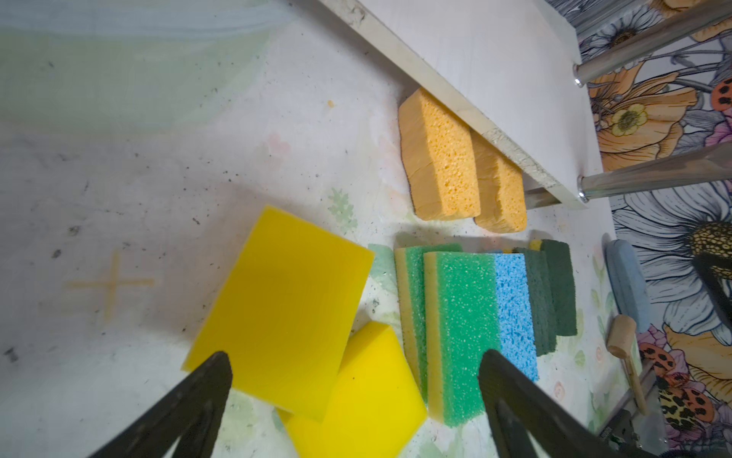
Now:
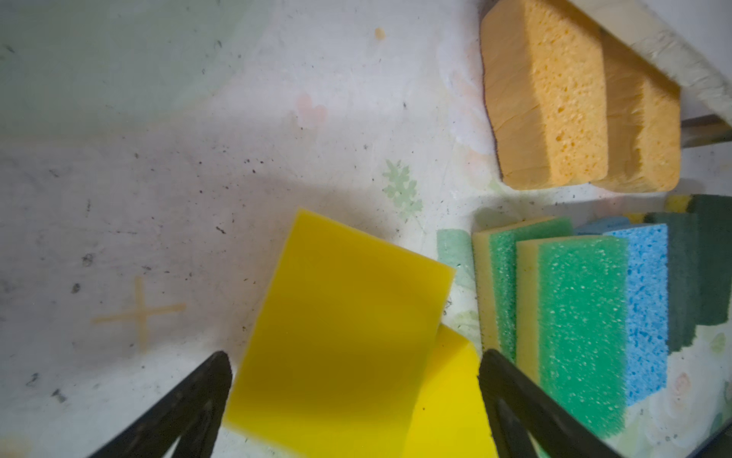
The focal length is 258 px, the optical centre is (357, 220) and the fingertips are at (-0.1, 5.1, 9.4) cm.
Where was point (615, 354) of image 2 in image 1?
[494, 340]
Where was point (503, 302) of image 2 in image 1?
[415, 299]
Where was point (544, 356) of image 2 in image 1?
[443, 336]
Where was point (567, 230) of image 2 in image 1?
[458, 250]
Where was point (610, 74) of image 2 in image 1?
[480, 153]
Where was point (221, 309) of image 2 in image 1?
[186, 287]
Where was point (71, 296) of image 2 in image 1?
[51, 260]
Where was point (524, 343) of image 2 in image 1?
[430, 329]
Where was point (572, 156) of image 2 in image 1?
[455, 197]
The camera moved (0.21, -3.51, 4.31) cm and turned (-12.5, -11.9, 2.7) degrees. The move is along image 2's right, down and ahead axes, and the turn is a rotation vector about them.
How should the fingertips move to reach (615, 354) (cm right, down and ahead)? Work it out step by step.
Match in image 1: (494, 340)
Lens distortion: small
Corrected for the turn = (494, 340) rotated by (12.5, 11.9, -2.7) degrees = (563, 281)
Disparity in y = 281 - 354 = -73 px
Pixels from centre = 281 - 220 = 61 px
Depth = (focal length * move down - pixels from centre * move ahead) / disparity = (258 * (-3.51) - 61 * 4.31) / (-73) = (-905.58 - 262.91) / (-73) = -1168.49 / (-73) = 16.0 cm
Right of the camera ≈ 16.1 cm
Down from the camera ≈ 7.8 cm
Offset = (right, down, depth) - fingertips = (16.1, 7.8, 16.0) - (-0.1, 5.1, 9.4) = (16.2, 2.7, 6.6) cm
Between the fingers? no
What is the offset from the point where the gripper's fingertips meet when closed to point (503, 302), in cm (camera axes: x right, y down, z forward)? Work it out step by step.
Match in image 1: (415, 299)
Lens distortion: small
Corrected for the turn = (415, 299) rotated by (12.5, 11.9, -2.7) degrees = (474, 240)
Disparity in y = 240 - 302 = -62 px
Pixels from centre = 240 - 220 = 20 px
Depth = (focal length * move down - pixels from centre * move ahead) / disparity = (258 * (-3.51) - 20 * 4.31) / (-62) = (-905.58 - 86.2) / (-62) = -991.78 / (-62) = 16.0 cm
Right of the camera ≈ 9.1 cm
Down from the camera ≈ 4.8 cm
Offset = (right, down, depth) - fingertips = (9.1, 4.8, 16.0) - (-0.1, 5.1, 9.4) = (9.2, -0.3, 6.6) cm
Between the fingers? no
